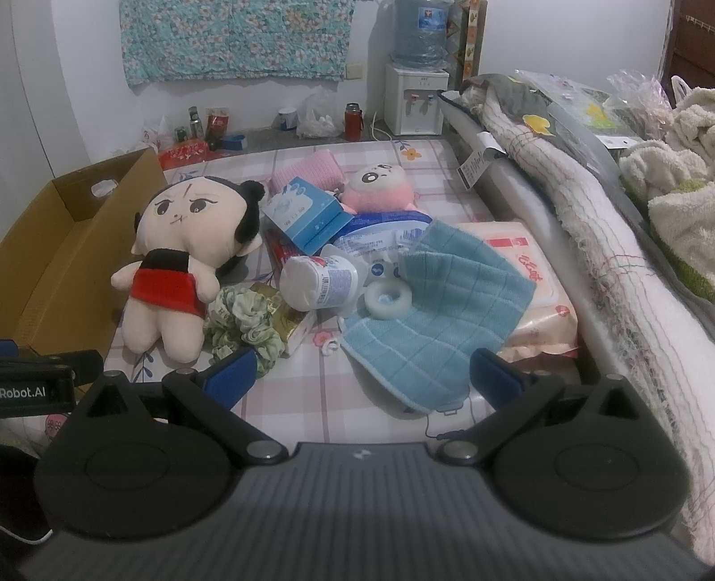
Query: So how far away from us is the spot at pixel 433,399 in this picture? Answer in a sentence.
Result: The spot at pixel 433,399 is at a depth of 272 millimetres.
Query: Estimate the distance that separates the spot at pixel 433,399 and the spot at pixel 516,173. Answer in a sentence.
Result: In the real scene, the spot at pixel 433,399 and the spot at pixel 516,173 are separated by 324 millimetres, point to point.
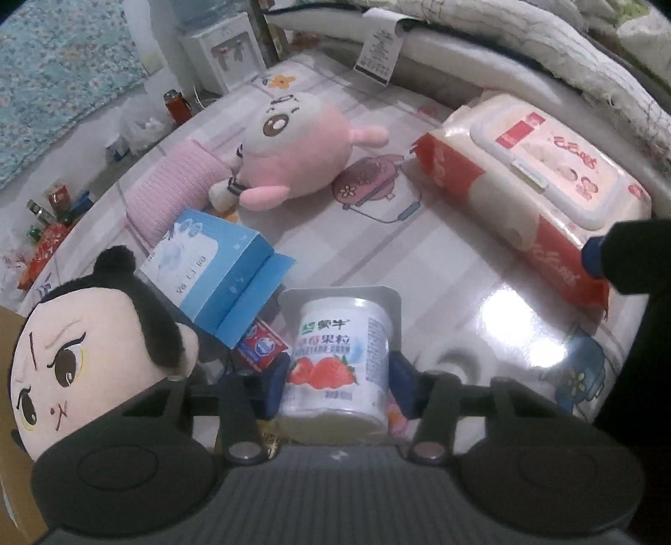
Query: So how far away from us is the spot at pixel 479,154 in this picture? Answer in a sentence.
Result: The spot at pixel 479,154 is at a depth of 186 millimetres.
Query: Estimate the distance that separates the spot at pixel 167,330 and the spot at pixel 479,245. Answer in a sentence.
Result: In the real scene, the spot at pixel 167,330 and the spot at pixel 479,245 are separated by 210 millimetres, point to point.
